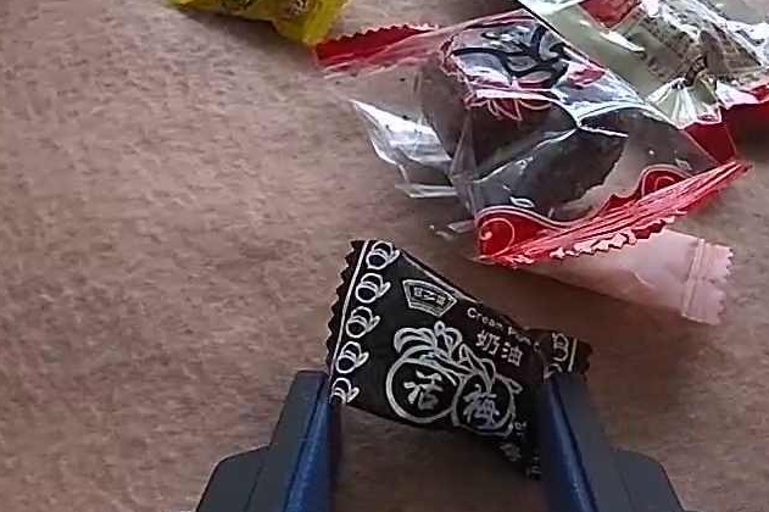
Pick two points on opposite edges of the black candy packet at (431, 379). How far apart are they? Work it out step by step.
True size ≈ 2.2 cm
Edge pixels: (409, 424), (473, 298)
Apparent size = sqrt((473 - 409)^2 + (424 - 298)^2) = 141 px
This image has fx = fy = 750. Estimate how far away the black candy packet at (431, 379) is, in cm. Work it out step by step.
Distance from the camera = focal length * true size / apparent size = 750 * 2.2 / 141 = 11.7 cm
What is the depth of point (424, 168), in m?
0.15
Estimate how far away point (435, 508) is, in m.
0.11
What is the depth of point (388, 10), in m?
0.19
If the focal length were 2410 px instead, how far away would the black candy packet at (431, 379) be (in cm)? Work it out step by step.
Distance from the camera = focal length * true size / apparent size = 2410 * 2.2 / 141 = 37.6 cm
